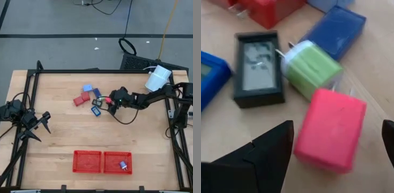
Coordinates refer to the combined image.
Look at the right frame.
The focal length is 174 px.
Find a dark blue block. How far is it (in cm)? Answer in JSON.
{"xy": [338, 26], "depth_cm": 14.8}
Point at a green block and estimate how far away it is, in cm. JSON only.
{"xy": [312, 67], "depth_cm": 11.2}
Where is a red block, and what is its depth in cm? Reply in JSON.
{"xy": [331, 129], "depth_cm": 9.3}
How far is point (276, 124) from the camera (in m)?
0.123
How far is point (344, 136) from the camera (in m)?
0.091
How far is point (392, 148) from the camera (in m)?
0.092
